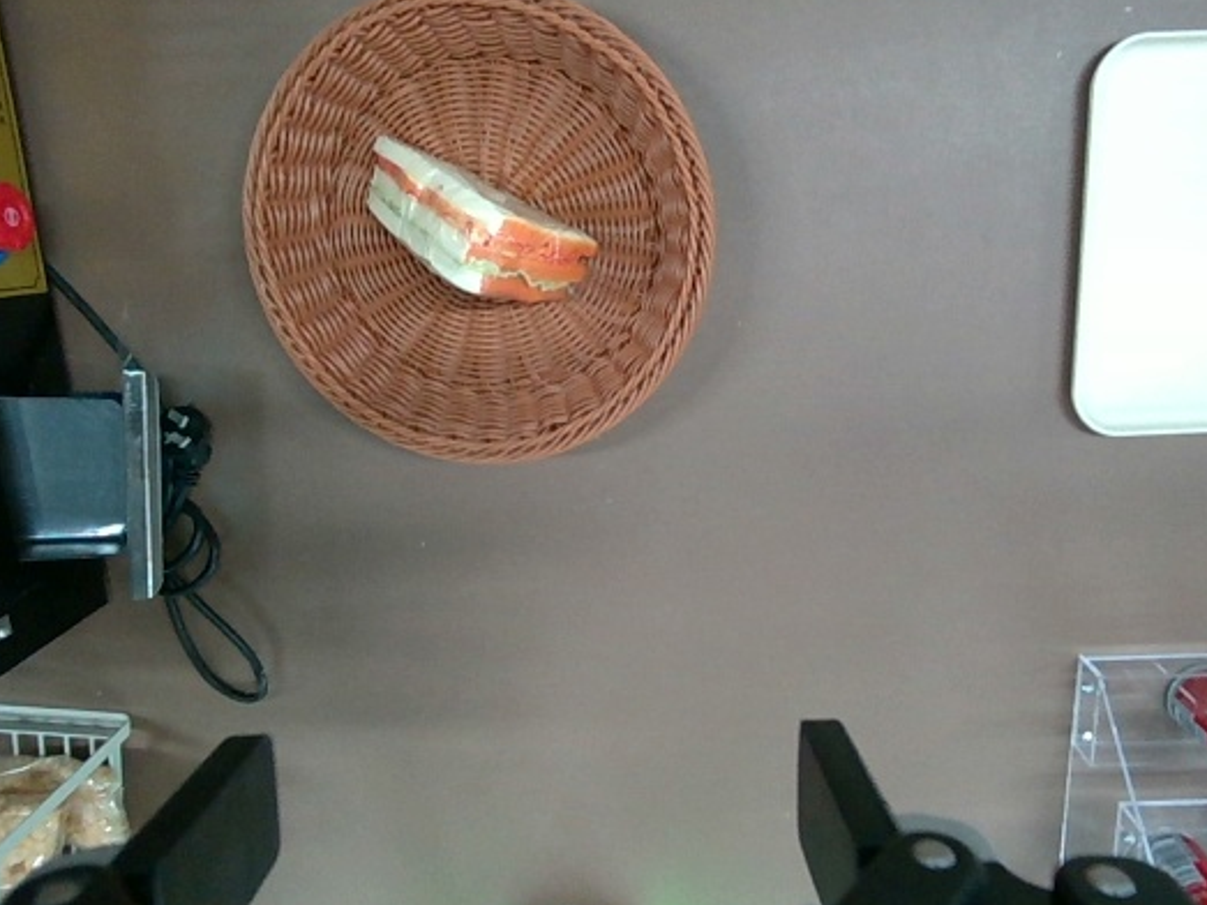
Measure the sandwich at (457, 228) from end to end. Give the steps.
True size ≈ 14.0 cm
Opposite edges: (371, 184), (572, 288)
Size in the image = √((572 - 371)² + (288 - 184)²) = 226 px
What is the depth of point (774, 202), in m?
0.598
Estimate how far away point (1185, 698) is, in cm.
65.9
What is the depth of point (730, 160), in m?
0.592
